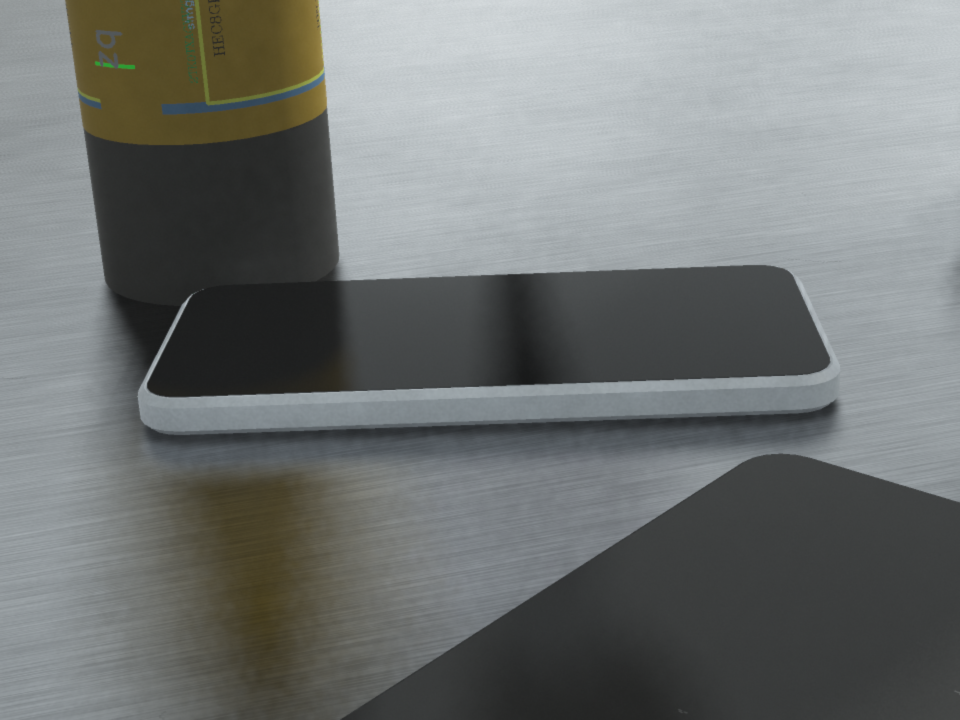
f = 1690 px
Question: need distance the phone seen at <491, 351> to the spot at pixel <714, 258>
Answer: Taking depth into account, the phone seen at <491, 351> and the spot at pixel <714, 258> are 0.094m apart.

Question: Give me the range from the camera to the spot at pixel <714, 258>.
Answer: From the lens, the spot at pixel <714, 258> is about 0.421m away.

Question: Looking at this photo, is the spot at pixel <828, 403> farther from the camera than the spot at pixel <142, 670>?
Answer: Yes.

